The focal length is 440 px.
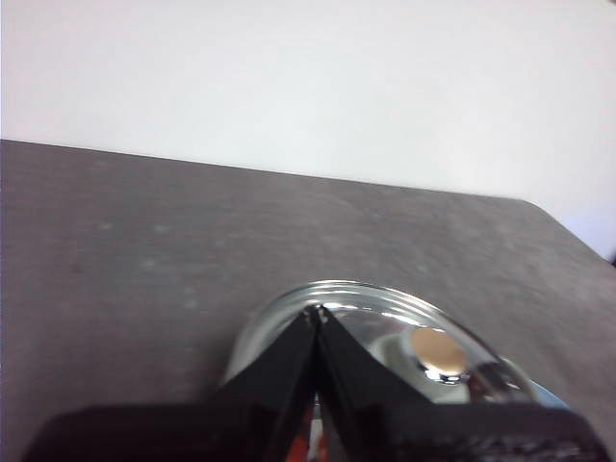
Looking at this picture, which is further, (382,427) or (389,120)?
(389,120)

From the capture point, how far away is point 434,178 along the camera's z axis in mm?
944

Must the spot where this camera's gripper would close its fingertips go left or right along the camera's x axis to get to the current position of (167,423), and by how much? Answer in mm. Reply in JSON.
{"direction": "left", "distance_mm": 18}

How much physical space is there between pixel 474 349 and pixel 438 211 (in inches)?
23.31

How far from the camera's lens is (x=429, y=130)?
86.5 centimetres

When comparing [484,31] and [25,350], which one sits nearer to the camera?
[25,350]

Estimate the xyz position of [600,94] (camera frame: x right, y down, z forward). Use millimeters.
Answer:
(600, -289, 924)

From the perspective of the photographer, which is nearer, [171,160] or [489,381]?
[489,381]

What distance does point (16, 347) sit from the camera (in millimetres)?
391

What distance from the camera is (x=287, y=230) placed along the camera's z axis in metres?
0.678

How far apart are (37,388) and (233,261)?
26.2 centimetres

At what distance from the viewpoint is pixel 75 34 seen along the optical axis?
0.596 m

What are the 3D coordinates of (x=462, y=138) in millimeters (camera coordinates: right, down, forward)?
(301, -192, 896)

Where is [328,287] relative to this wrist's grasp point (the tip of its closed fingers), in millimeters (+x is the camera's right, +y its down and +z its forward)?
(11, 20, 233)

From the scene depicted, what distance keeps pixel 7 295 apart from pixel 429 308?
40.7 cm

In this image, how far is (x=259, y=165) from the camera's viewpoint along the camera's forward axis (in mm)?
810

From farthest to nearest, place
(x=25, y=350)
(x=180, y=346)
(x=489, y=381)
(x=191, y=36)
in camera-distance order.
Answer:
(x=191, y=36)
(x=180, y=346)
(x=25, y=350)
(x=489, y=381)

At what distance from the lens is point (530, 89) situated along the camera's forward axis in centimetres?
87.1

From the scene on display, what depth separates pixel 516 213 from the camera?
103.8 cm

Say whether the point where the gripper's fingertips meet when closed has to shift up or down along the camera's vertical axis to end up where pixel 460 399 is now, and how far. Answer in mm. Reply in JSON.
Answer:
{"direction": "down", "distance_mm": 72}

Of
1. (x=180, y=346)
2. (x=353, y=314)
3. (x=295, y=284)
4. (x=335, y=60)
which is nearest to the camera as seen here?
(x=353, y=314)

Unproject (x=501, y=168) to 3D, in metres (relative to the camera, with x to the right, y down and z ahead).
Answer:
(0.414, -0.140, 0.975)

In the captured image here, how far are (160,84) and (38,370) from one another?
450 mm

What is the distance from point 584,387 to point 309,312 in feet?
1.980

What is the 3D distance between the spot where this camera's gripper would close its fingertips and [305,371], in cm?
3.1

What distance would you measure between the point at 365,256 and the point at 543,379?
28.6 centimetres

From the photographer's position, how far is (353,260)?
2.168 ft
